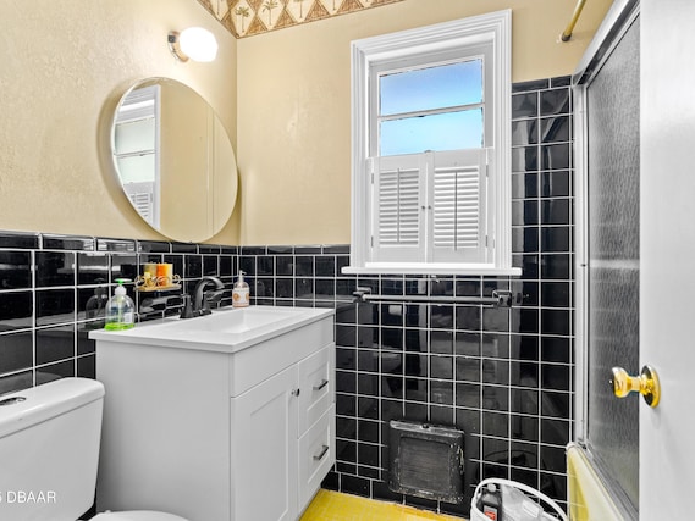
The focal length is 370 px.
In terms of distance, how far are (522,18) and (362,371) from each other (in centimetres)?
176

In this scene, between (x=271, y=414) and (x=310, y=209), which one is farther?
(x=310, y=209)

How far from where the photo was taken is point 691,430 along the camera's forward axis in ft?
1.58

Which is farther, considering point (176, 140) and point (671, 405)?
point (176, 140)

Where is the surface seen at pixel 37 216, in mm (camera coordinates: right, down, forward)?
(-947, -134, 1145)

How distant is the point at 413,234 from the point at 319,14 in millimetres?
1253

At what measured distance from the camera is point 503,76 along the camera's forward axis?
165cm

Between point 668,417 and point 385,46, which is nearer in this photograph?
point 668,417

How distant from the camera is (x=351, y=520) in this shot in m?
1.67

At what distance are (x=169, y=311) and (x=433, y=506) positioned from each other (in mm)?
1494

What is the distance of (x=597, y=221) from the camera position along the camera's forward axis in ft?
4.54

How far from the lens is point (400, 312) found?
179 cm

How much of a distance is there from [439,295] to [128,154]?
55.6 inches

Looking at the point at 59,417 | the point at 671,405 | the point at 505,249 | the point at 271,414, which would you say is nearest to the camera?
the point at 671,405

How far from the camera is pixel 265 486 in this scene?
125 centimetres

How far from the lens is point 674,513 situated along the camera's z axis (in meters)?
0.53

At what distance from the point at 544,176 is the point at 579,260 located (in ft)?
1.25

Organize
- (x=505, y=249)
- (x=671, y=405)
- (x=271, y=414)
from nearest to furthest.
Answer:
(x=671, y=405)
(x=271, y=414)
(x=505, y=249)

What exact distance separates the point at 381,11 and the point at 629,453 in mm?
2058

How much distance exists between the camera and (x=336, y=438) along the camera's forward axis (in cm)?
188

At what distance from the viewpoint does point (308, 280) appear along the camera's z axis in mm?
1939

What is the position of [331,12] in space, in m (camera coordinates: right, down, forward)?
(-0.08, -1.27, 1.92)

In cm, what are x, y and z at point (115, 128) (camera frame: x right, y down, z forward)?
(-86, -49, 139)
